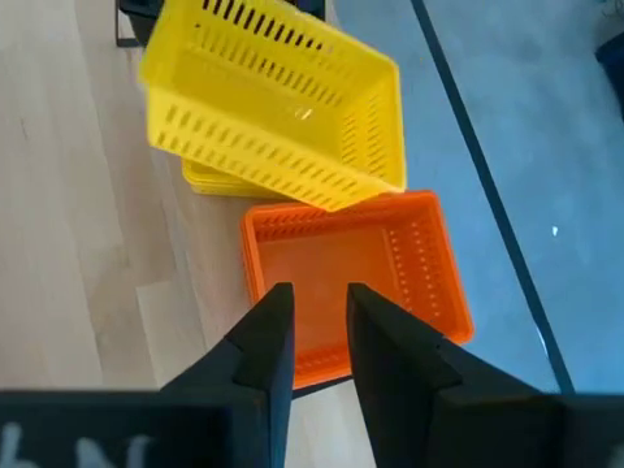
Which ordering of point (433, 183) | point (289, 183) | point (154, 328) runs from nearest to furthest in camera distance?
point (289, 183)
point (154, 328)
point (433, 183)

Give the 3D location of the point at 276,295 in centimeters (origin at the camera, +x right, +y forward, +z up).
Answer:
(-0.8, 9.5, -1.4)

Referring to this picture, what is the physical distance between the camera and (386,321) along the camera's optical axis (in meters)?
0.081

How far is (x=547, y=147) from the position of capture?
1.970m

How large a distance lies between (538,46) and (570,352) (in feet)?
4.673

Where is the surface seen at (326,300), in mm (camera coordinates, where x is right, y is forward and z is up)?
(12, 360, -57)

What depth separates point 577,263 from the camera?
188.2cm

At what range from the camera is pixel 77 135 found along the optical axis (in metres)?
0.435

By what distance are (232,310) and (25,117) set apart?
303 millimetres

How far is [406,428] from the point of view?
7.0 centimetres

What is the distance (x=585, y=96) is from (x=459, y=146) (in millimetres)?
921

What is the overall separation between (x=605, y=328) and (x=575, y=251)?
0.336 metres

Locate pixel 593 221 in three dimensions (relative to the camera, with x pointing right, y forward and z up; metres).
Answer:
(1.244, 1.983, 0.054)

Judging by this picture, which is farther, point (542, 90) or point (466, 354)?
point (542, 90)

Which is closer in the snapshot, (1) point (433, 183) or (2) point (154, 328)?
(2) point (154, 328)

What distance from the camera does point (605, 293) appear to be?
1909 mm

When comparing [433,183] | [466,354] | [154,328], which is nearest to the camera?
[466,354]

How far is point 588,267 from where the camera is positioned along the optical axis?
74.99 inches

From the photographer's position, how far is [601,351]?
5.973 ft

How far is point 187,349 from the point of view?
0.430 m

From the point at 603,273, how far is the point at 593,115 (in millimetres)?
794

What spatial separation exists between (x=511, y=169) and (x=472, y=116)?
0.909ft

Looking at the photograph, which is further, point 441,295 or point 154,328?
point 154,328
